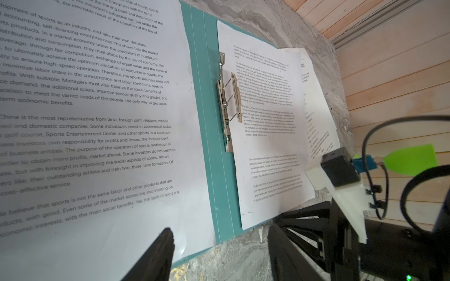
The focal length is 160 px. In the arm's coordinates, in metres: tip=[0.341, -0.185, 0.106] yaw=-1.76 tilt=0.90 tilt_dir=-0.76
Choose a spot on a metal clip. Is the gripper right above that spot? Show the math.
Metal clip: at (221, 88)
Going straight down, the gripper lands at: (170, 215)
Offset right in the image ≈ 0.059 m
Offset up in the image ≈ 0.159 m
Image right, in the arm's axes = (cos(yaw), sin(yaw)) = (cos(-1.76), sin(-1.76)) = (-0.188, -0.982)
Image up, in the arm's axes = (-sin(yaw), cos(yaw)) = (0.982, -0.188)
Move = offset right × image right + offset up × image up = 0.059 × (-0.188, -0.982) + 0.159 × (0.982, -0.188) = (0.145, -0.088) m
New position = tip + move = (0.341, -0.185) + (0.145, -0.088) = (0.486, -0.273) m
Distance to move = √(0.145² + (-0.088)²) = 0.170 m
Lined up (within 0.02 m)? 0.170 ≥ 0.02, so no
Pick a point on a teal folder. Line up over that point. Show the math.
Teal folder: at (200, 22)
Going straight down, the gripper lands at: (170, 215)
Offset right in the image ≈ 0.022 m
Offset up in the image ≈ 0.250 m
Image right, in the arm's axes = (cos(yaw), sin(yaw)) = (cos(-1.76), sin(-1.76)) = (-0.188, -0.982)
Image up, in the arm's axes = (-sin(yaw), cos(yaw)) = (0.982, -0.188)
Move = offset right × image right + offset up × image up = 0.022 × (-0.188, -0.982) + 0.250 × (0.982, -0.188) = (0.241, -0.069) m
New position = tip + move = (0.341, -0.185) + (0.241, -0.069) = (0.582, -0.254) m
Distance to move = √(0.241² + (-0.069)²) = 0.251 m
Lined up already (within 0.02 m)? 0.251 ≥ 0.02, so no
